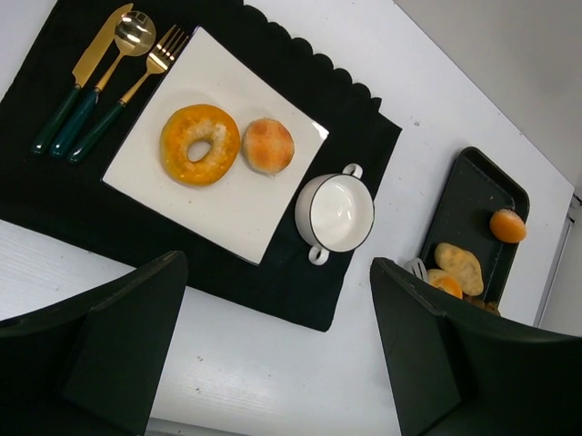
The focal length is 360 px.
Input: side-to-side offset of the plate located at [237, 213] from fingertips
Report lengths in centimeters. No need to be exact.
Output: left: 6 cm
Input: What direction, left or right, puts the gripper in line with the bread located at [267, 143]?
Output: left
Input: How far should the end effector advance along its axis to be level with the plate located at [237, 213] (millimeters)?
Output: roughly 214 mm
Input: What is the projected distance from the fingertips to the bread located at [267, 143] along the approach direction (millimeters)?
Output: roughly 264 mm
